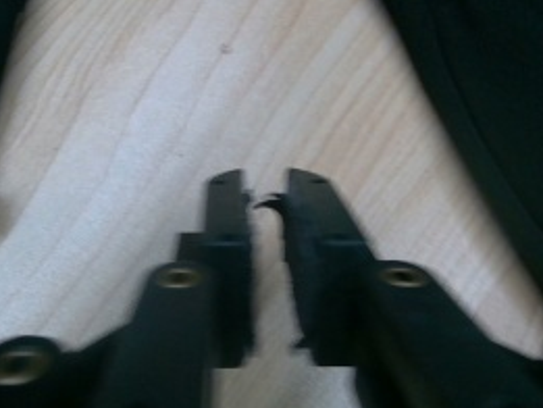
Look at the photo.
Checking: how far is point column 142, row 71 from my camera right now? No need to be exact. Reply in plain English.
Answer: Roughly 142 mm from the viewpoint.
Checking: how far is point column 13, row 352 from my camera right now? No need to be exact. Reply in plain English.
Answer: Roughly 59 mm from the viewpoint.
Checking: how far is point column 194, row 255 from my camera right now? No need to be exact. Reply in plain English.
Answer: Roughly 85 mm from the viewpoint.
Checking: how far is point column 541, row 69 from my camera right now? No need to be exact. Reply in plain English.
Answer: Roughly 146 mm from the viewpoint.
